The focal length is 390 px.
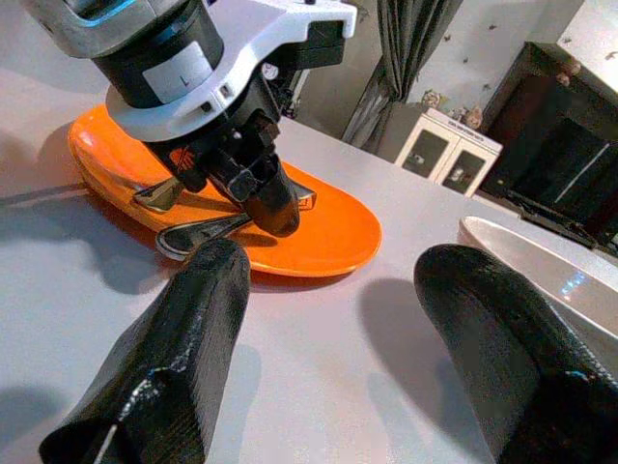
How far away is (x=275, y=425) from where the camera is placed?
0.130 metres

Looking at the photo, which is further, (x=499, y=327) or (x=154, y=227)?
(x=154, y=227)

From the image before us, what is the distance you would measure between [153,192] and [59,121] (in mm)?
118

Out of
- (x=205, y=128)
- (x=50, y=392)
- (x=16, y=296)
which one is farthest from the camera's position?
(x=205, y=128)

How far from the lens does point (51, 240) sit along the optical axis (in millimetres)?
162

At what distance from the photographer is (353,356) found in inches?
7.23

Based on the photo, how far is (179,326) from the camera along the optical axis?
0.209 ft

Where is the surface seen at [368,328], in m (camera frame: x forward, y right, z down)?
(0.210, 0.034, 0.055)

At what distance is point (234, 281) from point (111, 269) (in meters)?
0.098

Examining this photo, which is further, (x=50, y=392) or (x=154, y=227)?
(x=154, y=227)

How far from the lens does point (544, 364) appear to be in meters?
0.059

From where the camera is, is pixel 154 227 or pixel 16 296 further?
pixel 154 227

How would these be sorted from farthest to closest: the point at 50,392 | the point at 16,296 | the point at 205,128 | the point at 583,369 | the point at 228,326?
the point at 205,128 → the point at 16,296 → the point at 50,392 → the point at 228,326 → the point at 583,369

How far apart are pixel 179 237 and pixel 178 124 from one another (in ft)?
0.161

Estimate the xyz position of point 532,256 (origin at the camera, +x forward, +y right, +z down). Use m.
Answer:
(0.303, 0.180, 0.024)

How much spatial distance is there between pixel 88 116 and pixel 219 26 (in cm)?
14.8

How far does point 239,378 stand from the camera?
0.141 metres

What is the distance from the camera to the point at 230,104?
0.526ft

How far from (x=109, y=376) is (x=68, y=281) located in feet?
0.351

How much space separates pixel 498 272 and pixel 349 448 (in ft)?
0.304

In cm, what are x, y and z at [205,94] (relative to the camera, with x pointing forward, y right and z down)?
(14.6, -3.7, -4.9)

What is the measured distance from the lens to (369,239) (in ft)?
0.961

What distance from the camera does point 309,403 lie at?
14.6cm
